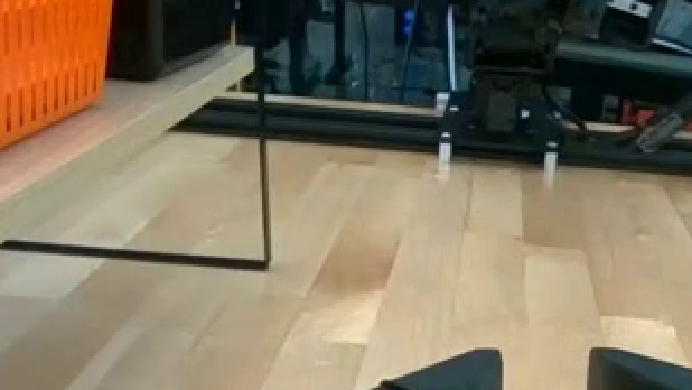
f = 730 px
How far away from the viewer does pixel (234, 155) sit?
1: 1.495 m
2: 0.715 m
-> 2
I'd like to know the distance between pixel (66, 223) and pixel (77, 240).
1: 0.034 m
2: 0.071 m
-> 1
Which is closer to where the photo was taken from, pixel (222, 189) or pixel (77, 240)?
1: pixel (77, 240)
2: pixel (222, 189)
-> 1
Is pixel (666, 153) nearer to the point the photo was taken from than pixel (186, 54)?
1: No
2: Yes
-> 1
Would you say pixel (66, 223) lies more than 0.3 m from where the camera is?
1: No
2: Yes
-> 2
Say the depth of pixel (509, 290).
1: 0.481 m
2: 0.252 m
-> 1
